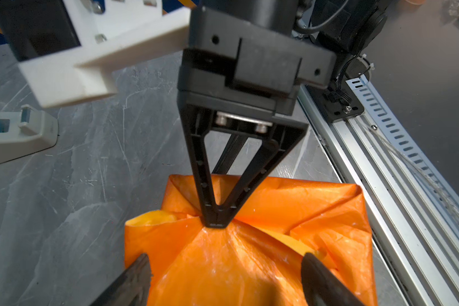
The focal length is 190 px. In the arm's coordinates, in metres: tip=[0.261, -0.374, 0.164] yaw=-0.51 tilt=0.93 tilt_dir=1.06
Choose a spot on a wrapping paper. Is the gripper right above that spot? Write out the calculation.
Wrapping paper: pixel (229, 272)
Going straight down, the gripper lands at: (228, 261)
Error right in the picture ~ 0.000 m
Error up in the picture ~ -0.006 m
Picture right, in the arm's axes = (cos(yaw), sin(yaw)) = (cos(-0.51), sin(-0.51)) = (0.873, -0.488)
Picture up, in the arm's axes = (-sin(yaw), cos(yaw)) = (0.488, 0.873)
Move = error right * picture right + error up * picture up = 0.000 * (0.873, -0.488) + (-0.006) * (0.488, 0.873) = (-0.003, -0.005) m
Target = tip + move = (0.261, -0.374) + (-0.003, -0.005) = (0.258, -0.379) m
Distance to move = sqrt((-0.003)**2 + (-0.005)**2) = 0.006 m
Lined up (within 0.02 m)? 0.006 < 0.02, so yes
